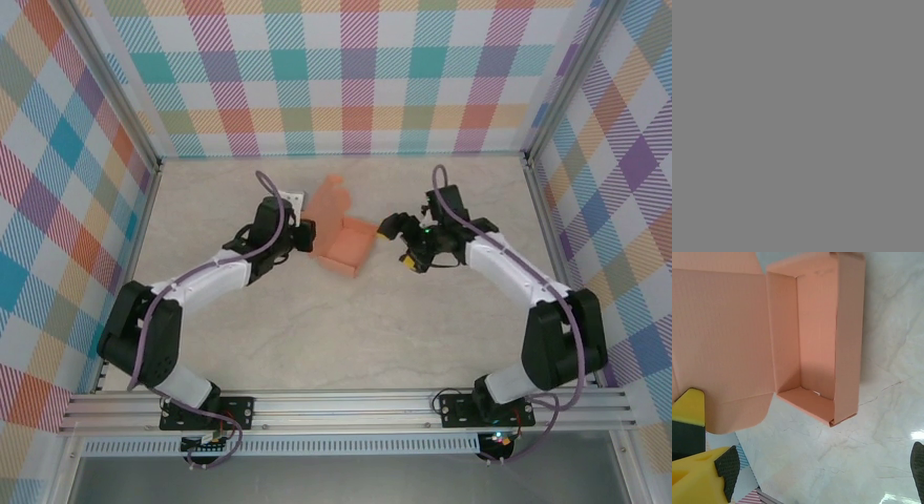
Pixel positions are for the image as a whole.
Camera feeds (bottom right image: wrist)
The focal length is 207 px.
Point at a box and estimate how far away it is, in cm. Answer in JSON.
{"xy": [814, 330], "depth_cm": 24.1}
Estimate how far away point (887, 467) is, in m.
0.259
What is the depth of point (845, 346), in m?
0.182
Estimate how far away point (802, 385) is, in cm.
28.3
